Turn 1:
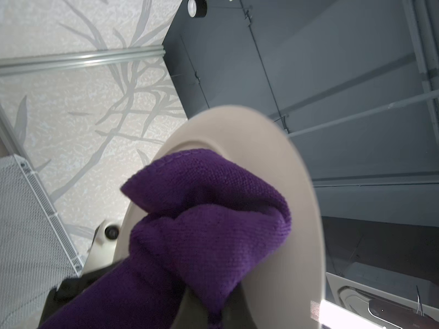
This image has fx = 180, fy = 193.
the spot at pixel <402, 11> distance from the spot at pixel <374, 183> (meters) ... 1.35
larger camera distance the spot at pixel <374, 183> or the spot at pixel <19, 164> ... spot at pixel <374, 183>
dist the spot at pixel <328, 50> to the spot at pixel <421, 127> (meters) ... 1.08
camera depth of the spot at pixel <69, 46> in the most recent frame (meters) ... 0.56
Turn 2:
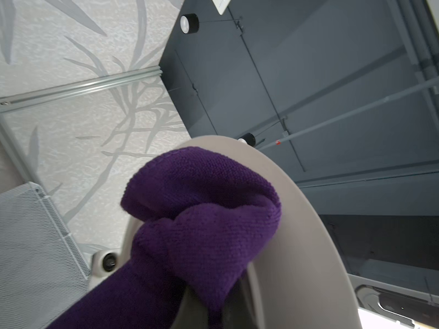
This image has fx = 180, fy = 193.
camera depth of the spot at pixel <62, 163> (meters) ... 0.60
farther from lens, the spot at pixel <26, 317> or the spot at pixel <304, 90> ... spot at pixel <304, 90>
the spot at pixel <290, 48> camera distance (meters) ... 2.25
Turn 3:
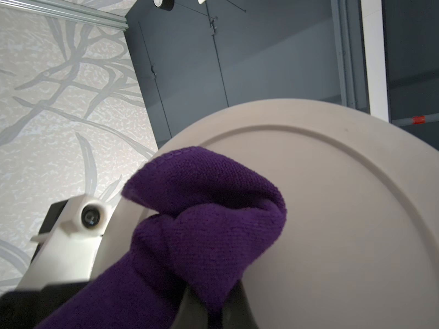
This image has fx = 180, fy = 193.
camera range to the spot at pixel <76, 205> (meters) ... 0.16
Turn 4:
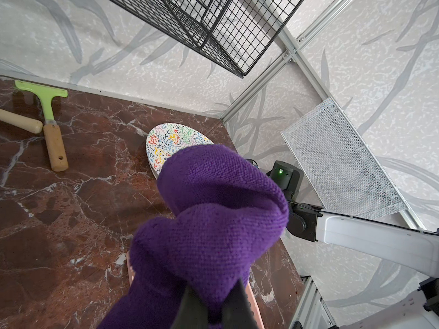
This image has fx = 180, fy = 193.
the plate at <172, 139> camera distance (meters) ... 0.52
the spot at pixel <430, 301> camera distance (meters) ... 0.27
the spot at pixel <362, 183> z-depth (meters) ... 0.61
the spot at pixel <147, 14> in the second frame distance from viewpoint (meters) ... 0.54
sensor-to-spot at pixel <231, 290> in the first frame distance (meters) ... 0.07
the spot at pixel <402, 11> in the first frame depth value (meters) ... 1.50
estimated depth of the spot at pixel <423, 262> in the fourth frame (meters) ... 0.29
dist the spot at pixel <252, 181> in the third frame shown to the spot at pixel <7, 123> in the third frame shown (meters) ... 0.65
